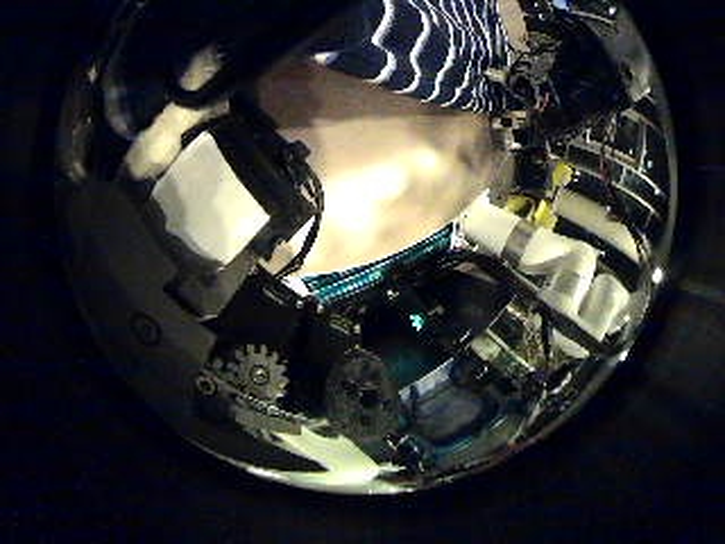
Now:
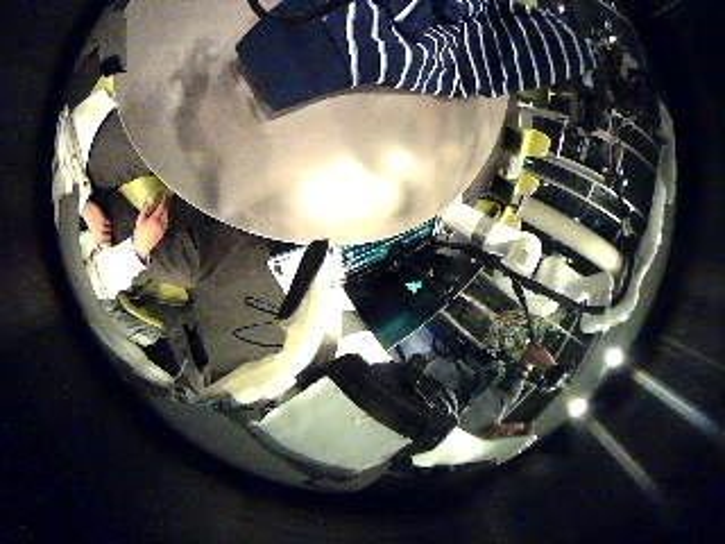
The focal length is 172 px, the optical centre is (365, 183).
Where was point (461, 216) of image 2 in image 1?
[488, 222]
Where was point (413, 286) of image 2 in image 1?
[418, 321]
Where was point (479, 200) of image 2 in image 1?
[510, 197]
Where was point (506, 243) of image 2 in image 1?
[549, 262]
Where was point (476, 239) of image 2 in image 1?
[508, 256]
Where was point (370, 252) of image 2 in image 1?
[354, 278]
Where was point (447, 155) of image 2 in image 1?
[450, 128]
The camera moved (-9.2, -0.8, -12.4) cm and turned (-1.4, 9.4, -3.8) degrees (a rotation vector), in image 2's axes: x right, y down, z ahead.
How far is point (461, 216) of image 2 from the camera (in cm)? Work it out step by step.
In image 1: (488, 222)
Lens distortion: too large to triangulate
Depth by eye ≈ 46.8 cm
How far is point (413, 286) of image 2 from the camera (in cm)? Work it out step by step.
In image 1: (418, 321)
Lens distortion: too large to triangulate
Depth by eye ≈ 42.8 cm
